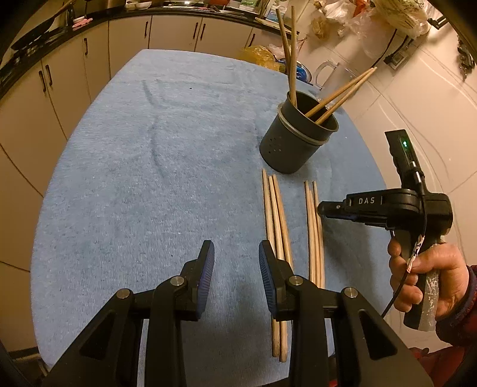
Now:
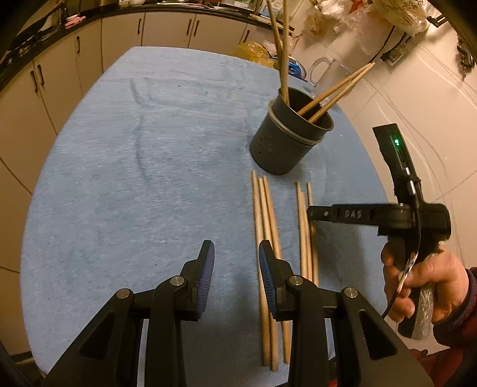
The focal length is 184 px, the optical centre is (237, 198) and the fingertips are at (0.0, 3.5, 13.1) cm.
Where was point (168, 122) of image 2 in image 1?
[181, 122]
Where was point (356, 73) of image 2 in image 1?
[360, 77]
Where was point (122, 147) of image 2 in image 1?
[138, 144]
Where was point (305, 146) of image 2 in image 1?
[312, 146]
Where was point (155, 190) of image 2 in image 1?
[170, 186]
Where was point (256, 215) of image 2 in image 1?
[266, 210]
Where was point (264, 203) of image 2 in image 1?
[274, 200]
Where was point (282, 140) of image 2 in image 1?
[291, 141]
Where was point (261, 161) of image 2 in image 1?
[271, 161]
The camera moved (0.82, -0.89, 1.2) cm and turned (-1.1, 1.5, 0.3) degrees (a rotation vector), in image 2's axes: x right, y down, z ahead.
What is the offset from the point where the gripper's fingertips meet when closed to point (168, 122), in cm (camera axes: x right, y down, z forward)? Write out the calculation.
Same point in image 1: (181, 122)
Lens distortion: too large to triangulate
Depth by eye: about 23.3 cm
Right of the camera: about -9.8 cm
Down from the camera: about -10.8 cm
Offset = (right, down, depth) - fingertips = (-9.8, -10.8, 23.3) - (0.0, 3.5, 13.1) = (-9.8, -14.3, 10.2) cm
Would closing now pinch that exact spot? no
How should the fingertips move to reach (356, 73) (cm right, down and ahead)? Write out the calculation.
Same point in image 1: (360, 77)
Lens distortion: too large to triangulate
Depth by eye: about 16.6 cm
Right of the camera: about 16.4 cm
Down from the camera: about -17.1 cm
Offset = (right, down, depth) - fingertips = (16.4, -17.1, 16.6) - (0.0, 3.5, 13.1) = (16.4, -20.6, 3.5) cm
Would closing now pinch that exact spot? no
